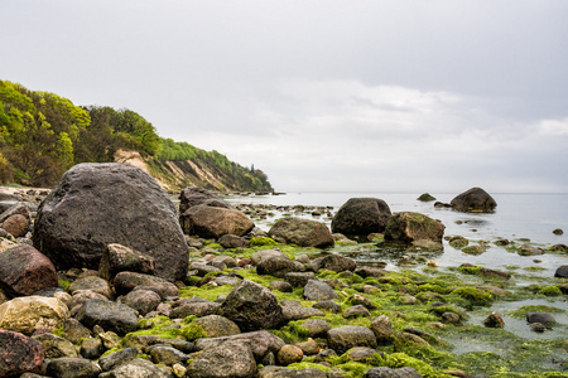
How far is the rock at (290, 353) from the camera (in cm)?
455.9
